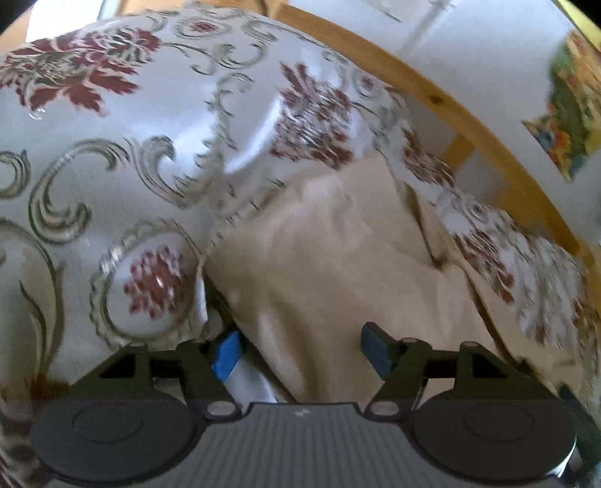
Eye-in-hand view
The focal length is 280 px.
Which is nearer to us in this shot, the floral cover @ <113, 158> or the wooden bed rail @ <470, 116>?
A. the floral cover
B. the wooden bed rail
A. the floral cover
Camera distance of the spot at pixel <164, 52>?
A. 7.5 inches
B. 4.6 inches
A. 7.5 inches
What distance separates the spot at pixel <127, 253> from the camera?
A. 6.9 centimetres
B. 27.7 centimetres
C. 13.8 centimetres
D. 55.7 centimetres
C. 13.8 centimetres
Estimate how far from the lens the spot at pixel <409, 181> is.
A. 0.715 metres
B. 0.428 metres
B. 0.428 metres
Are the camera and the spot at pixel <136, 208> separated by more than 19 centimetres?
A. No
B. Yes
A. No
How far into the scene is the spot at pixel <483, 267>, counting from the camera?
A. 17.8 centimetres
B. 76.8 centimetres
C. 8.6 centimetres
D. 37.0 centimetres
D. 37.0 centimetres
